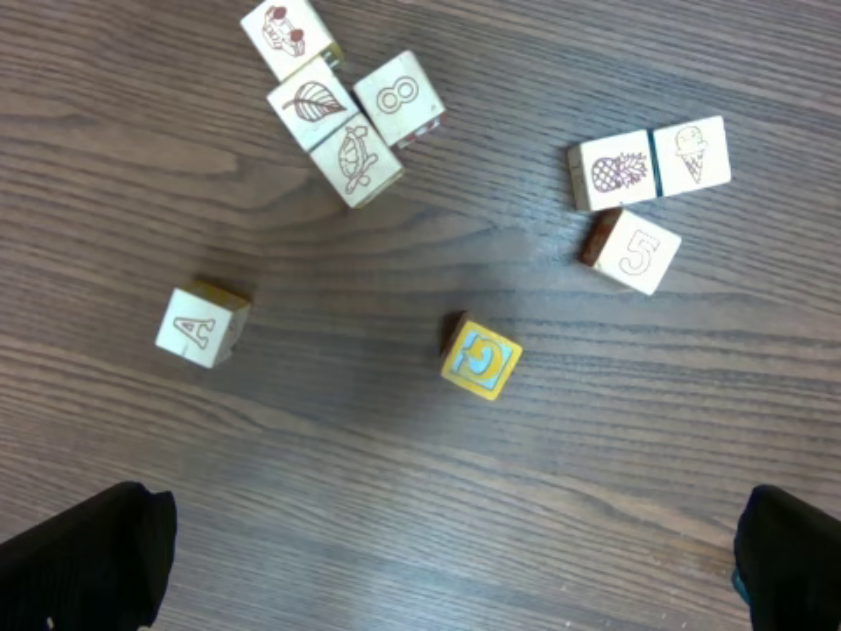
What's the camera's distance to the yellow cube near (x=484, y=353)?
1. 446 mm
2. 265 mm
2. 265 mm
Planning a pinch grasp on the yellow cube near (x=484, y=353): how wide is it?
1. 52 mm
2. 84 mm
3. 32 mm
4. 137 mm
3. 32 mm
